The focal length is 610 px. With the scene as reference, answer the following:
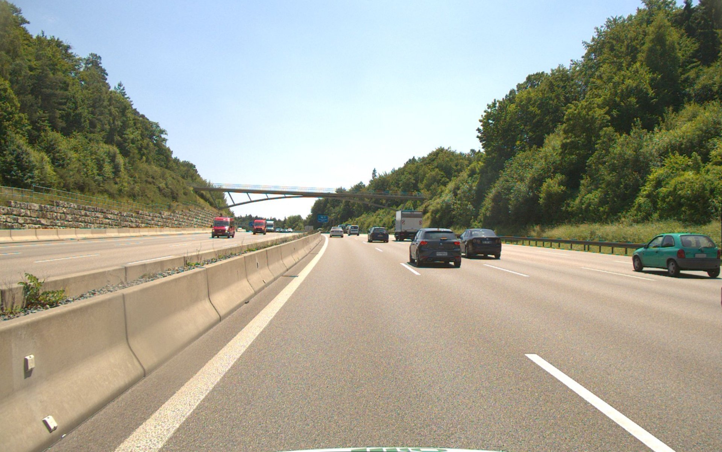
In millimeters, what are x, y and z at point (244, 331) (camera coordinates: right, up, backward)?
(-1754, -1493, -8736)

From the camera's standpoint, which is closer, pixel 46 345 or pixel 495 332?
pixel 46 345

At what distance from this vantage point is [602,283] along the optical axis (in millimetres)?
17098

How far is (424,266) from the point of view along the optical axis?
21945mm

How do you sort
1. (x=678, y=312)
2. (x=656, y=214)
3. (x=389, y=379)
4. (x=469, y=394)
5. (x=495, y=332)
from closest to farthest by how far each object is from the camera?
(x=469, y=394)
(x=389, y=379)
(x=495, y=332)
(x=678, y=312)
(x=656, y=214)

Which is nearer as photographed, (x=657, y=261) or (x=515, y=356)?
(x=515, y=356)

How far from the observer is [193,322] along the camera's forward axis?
26.6ft

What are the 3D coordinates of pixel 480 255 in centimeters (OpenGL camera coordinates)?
(558, -153, -2978)

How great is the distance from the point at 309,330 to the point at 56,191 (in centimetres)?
6558

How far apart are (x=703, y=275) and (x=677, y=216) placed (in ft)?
81.6

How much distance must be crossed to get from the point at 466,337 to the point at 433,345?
757 millimetres

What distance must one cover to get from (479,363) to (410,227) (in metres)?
57.4

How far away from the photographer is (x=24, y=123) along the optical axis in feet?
227

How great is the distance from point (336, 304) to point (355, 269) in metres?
9.41

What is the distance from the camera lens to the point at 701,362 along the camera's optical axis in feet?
23.0

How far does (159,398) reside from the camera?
17.6 ft

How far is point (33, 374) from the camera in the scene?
4196mm

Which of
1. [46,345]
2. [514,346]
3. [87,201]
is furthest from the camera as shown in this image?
[87,201]

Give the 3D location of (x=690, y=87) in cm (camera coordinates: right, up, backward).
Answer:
(4078, 1610, -7647)

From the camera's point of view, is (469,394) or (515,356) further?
(515,356)

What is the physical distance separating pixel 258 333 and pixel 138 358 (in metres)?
2.77

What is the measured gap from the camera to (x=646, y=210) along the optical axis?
156 feet

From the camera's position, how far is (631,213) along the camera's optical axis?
5046cm
